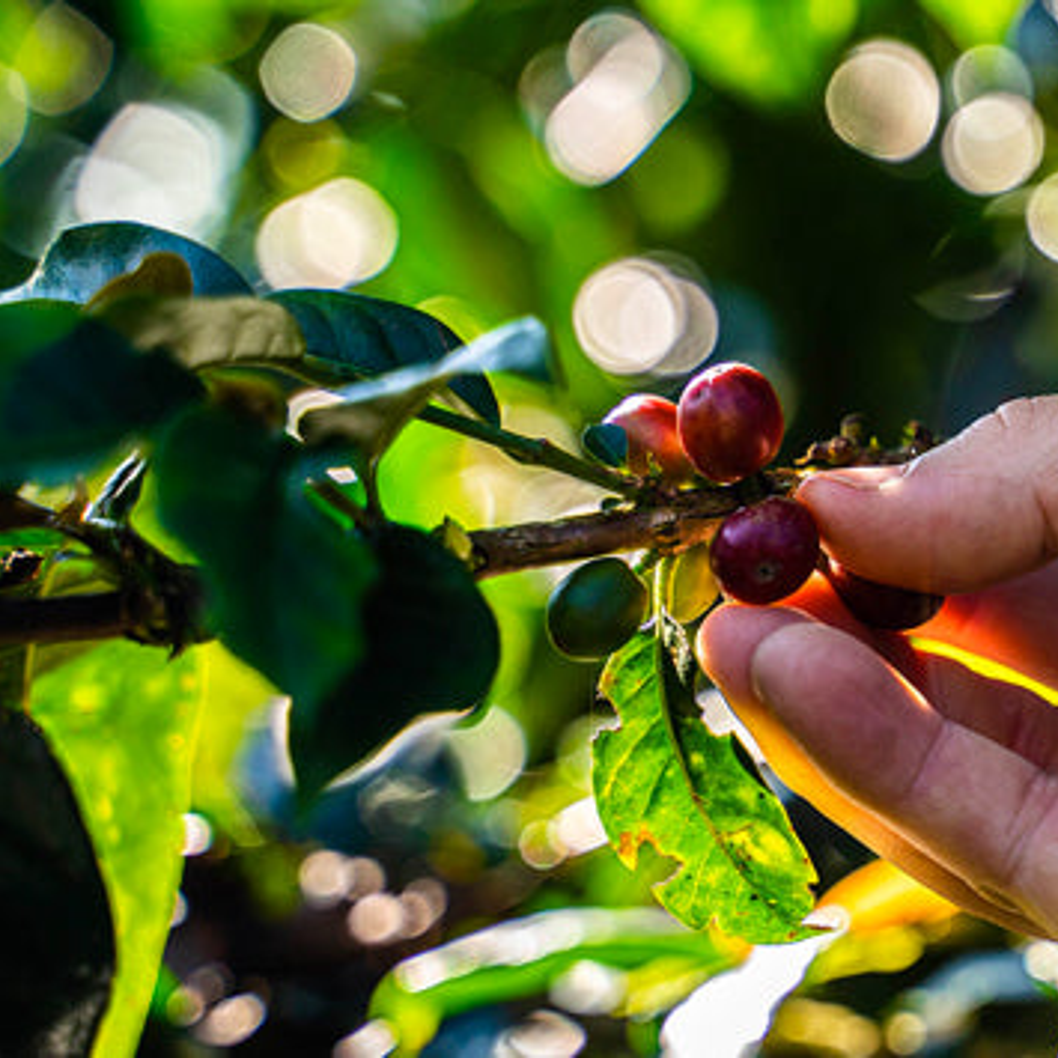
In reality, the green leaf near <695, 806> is 0.020 meters wide.
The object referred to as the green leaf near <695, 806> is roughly 0.041 meters long.
